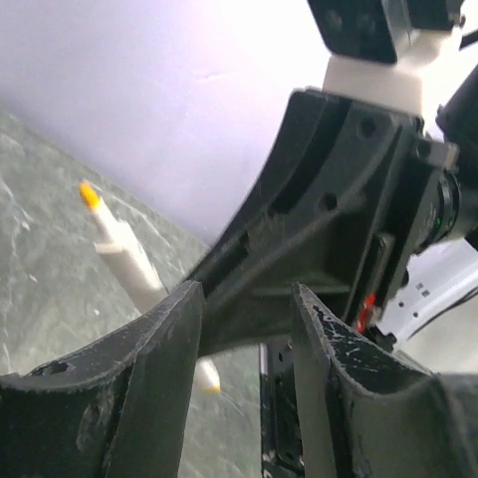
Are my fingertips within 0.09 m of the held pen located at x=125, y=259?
Yes.
